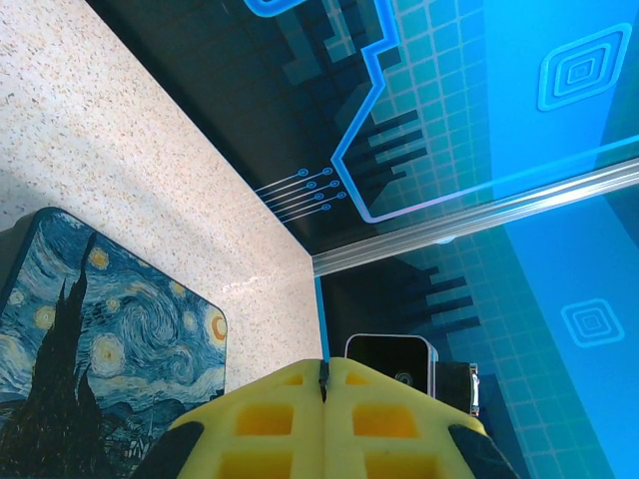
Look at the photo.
> camera to the point at <577, 127> distance pls
Approximately 26.1 in
> Which is closer to the camera if you compare the point at <457, 131> and the point at <301, 95>?
The point at <301, 95>
> The point at <457, 131> to the point at <23, 390>, how far?
Approximately 25.4 in
> Estimate the distance that separates the point at <444, 255> and the point at <301, 95>.
Approximately 18.4 in
> Depth reading at the point at <444, 255>?
Approximately 32.5 in
> Along the viewing direction, how far away is the point at <219, 266>?
Approximately 19.4 in
> Depth check: which is nearer the camera, the point at <23, 390> or the point at <169, 222>?
The point at <23, 390>
